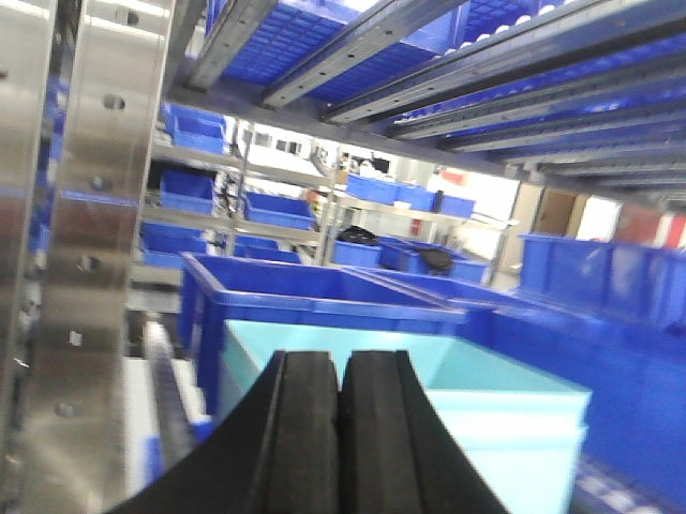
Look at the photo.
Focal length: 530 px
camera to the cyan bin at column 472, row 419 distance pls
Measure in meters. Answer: 0.470m
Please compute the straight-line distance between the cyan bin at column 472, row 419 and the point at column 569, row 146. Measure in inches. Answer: 33.3in
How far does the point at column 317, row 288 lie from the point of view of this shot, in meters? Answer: 1.052m
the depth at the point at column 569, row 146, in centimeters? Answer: 113.8cm
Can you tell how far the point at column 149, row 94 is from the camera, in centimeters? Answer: 34.0cm
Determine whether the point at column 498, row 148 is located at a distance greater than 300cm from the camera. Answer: nope
